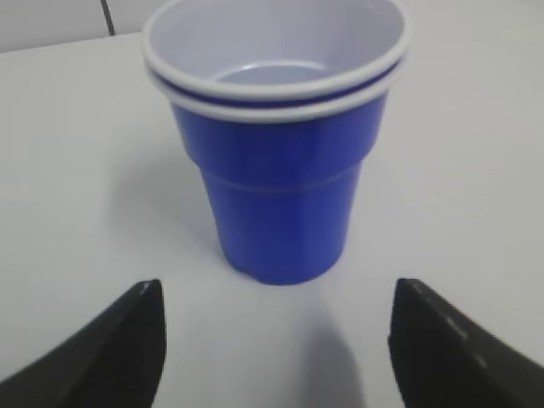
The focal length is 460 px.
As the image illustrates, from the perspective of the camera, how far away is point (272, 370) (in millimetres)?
158

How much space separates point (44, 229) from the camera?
21.0 cm

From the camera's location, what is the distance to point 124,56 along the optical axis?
32.5cm

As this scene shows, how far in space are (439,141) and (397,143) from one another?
2.2 cm

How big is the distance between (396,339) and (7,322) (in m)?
0.145

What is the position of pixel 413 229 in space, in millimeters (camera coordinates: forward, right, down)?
(199, 61, 11)

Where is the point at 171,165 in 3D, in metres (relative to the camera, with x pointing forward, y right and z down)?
(0.239, -0.052, -0.020)

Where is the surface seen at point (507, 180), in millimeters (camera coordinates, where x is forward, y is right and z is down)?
(218, 110, -11)

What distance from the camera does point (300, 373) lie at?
0.157 metres

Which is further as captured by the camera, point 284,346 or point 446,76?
point 446,76

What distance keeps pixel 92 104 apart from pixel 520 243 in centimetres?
24.4

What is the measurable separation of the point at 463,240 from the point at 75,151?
20.0 centimetres

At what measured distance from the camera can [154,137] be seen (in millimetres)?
258

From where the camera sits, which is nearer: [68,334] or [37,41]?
[68,334]

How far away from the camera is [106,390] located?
0.084 m

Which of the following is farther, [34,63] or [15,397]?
[34,63]

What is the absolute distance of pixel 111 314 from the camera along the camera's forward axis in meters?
0.098

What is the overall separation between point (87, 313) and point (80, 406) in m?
0.114

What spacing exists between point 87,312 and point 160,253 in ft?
0.119

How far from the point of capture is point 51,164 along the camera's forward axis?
0.799 feet

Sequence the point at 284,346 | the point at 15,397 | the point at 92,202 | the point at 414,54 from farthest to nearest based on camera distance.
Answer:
the point at 414,54, the point at 92,202, the point at 284,346, the point at 15,397

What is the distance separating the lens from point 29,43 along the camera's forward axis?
13.03 inches

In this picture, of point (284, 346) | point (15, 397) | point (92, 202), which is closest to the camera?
point (15, 397)
